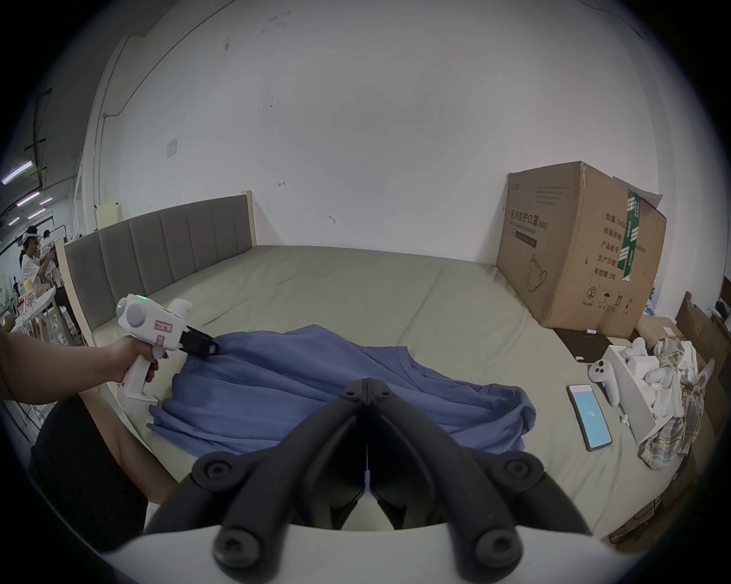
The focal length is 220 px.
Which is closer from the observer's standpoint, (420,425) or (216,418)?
(420,425)

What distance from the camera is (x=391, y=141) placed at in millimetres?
918

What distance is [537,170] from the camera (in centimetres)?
54.4

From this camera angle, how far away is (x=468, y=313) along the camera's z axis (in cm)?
58.0

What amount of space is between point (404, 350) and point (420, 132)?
1031 millimetres

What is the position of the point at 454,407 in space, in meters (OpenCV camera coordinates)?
(0.140, 0.181, 0.292)

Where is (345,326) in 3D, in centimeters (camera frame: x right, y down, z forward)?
(-4.7, 8.2, 52.0)

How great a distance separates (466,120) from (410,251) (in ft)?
2.540

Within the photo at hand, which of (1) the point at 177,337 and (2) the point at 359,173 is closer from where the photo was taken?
(1) the point at 177,337

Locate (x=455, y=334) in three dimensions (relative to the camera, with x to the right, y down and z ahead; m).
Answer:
(0.217, 0.102, 0.487)

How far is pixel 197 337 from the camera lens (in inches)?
13.50

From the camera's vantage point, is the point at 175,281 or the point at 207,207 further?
the point at 207,207

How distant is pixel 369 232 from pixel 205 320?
0.905 m

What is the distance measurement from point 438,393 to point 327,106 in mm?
1368

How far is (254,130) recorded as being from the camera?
1025 mm

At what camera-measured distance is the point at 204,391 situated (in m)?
0.291

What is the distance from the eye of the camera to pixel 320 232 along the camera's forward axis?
4.034ft

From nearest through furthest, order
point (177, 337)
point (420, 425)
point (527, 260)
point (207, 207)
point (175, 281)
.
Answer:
point (420, 425)
point (177, 337)
point (527, 260)
point (175, 281)
point (207, 207)

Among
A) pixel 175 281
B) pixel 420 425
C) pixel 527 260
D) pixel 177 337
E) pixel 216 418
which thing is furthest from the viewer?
pixel 175 281

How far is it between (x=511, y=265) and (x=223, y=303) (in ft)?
3.745

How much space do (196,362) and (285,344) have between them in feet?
0.687

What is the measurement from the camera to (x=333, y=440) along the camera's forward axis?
0.064 meters

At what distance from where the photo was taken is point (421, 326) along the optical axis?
51.9cm
